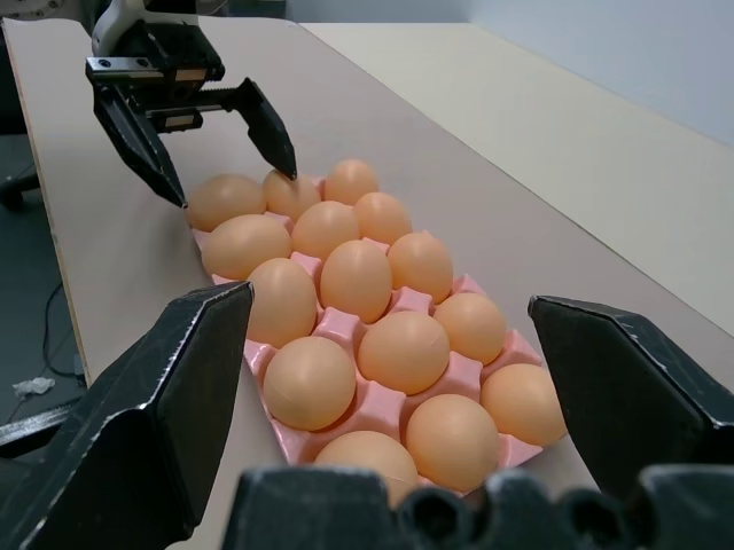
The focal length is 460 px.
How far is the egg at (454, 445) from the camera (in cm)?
18.3
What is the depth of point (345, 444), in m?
0.179
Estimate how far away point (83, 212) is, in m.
0.314
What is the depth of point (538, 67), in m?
0.794
